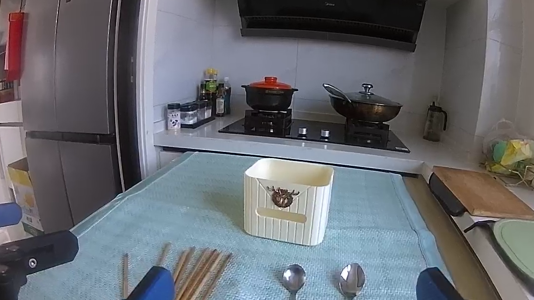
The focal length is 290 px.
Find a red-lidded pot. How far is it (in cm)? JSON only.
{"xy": [270, 95], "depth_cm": 120.2}
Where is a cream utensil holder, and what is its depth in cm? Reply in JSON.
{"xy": [287, 196], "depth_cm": 52.8}
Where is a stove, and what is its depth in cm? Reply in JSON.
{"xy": [281, 125], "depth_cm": 124.4}
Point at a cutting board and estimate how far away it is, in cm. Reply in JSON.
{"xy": [480, 192], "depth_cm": 65.9}
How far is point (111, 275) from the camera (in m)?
0.408
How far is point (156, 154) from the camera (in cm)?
110.0
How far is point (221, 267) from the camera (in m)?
0.471
